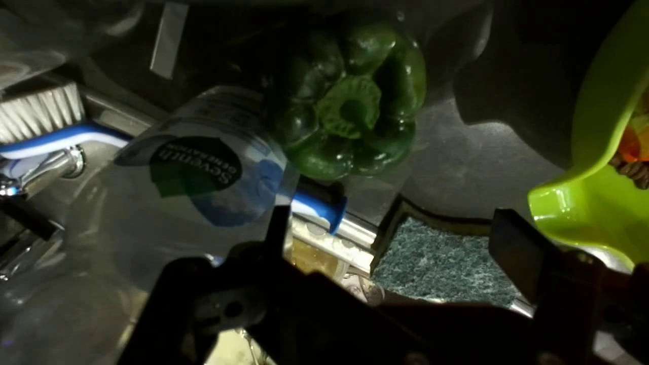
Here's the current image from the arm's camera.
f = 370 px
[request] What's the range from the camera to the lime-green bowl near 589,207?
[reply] ~0.187 meters
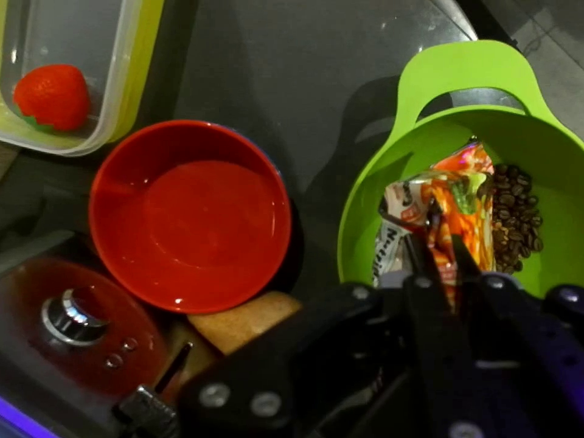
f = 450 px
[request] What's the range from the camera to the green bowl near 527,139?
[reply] ~0.310 meters
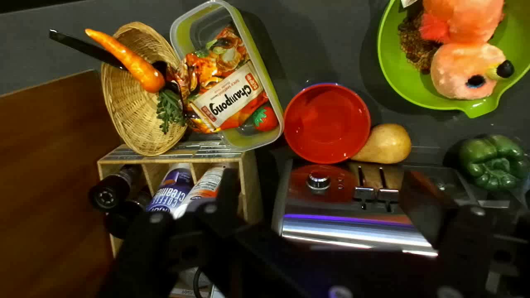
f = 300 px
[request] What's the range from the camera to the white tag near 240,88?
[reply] ~0.488 meters
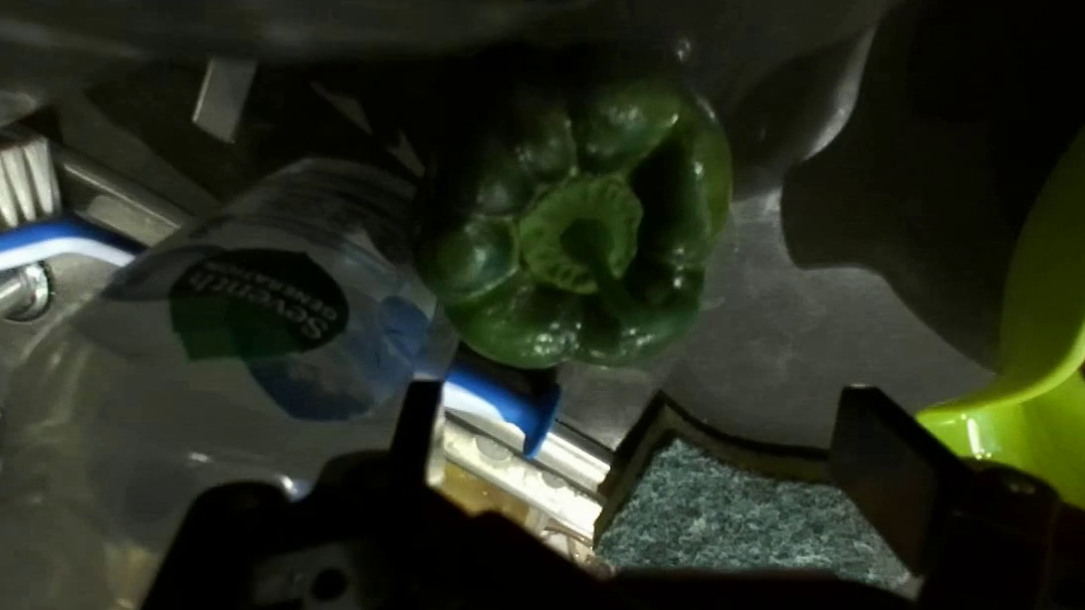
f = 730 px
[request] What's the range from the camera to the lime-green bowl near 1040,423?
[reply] ~0.201 meters
